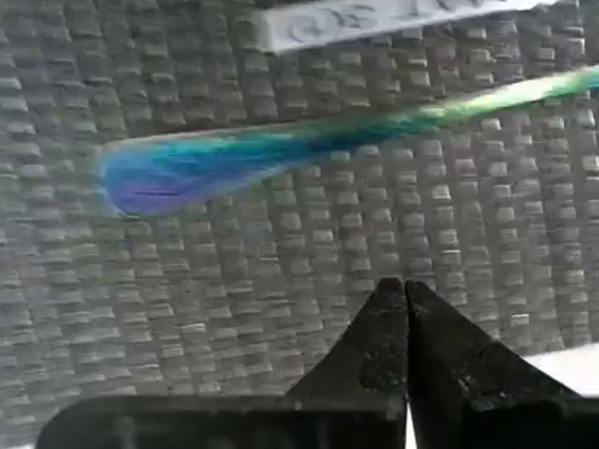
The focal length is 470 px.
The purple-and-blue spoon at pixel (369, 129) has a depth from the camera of 10.9 cm.
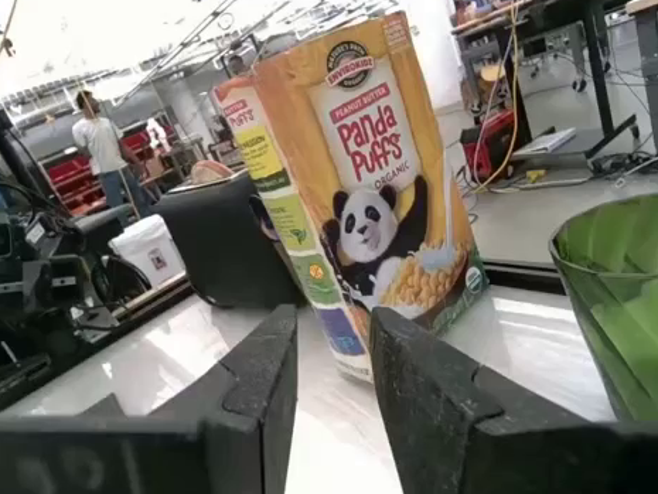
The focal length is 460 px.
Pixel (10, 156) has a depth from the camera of 135.3 cm.
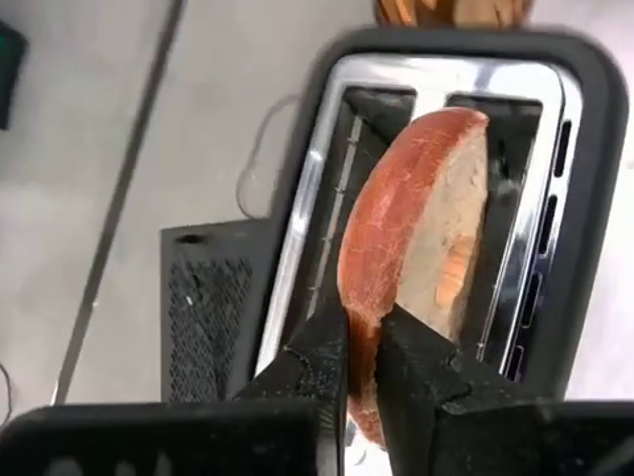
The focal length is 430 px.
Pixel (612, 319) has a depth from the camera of 27.7 cm.
